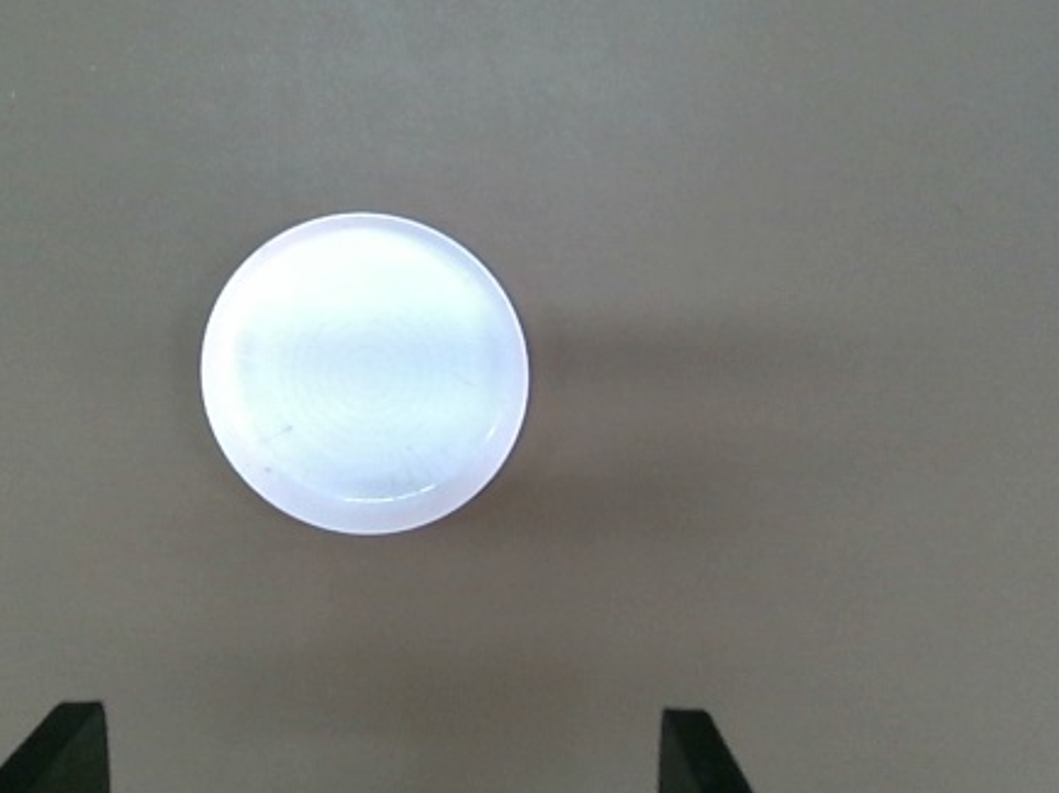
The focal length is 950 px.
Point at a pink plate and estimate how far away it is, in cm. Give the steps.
Position in the image: (368, 373)
Endpoints: (200, 374), (529, 374)
Size in pixels = 529 - 200 = 329 px
Physical size ≈ 18.6 cm
Depth = focal length × physical size / size in pixels = 950 × 18.6 / 329 = 53.7 cm
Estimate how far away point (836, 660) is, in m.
0.575
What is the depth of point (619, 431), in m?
0.551
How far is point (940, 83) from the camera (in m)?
0.507
